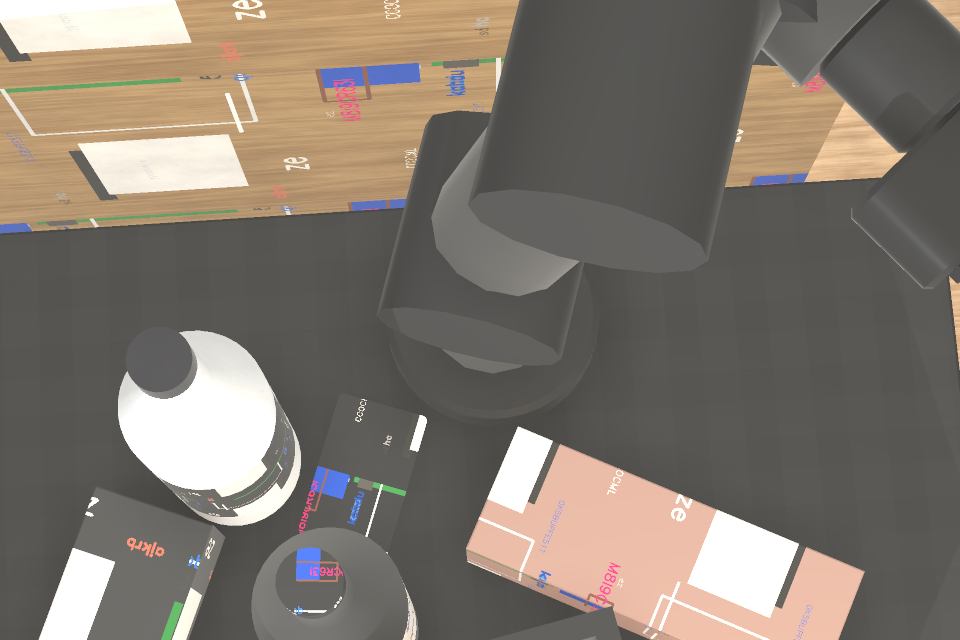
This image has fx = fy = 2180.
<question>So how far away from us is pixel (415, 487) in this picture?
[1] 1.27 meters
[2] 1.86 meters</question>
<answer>1</answer>
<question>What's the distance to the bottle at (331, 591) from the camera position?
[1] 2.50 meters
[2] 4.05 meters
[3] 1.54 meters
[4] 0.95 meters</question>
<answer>4</answer>
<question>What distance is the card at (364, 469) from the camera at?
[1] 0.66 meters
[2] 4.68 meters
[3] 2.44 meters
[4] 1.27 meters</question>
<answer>4</answer>
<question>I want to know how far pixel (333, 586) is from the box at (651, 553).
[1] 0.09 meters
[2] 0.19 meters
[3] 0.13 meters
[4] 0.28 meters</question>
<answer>4</answer>
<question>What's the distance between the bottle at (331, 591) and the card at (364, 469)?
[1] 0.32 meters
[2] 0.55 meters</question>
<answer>1</answer>
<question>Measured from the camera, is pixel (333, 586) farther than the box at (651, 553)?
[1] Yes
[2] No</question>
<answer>2</answer>
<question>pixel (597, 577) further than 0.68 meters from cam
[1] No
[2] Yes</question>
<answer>2</answer>
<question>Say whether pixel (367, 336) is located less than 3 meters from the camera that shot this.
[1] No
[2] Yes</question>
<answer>2</answer>
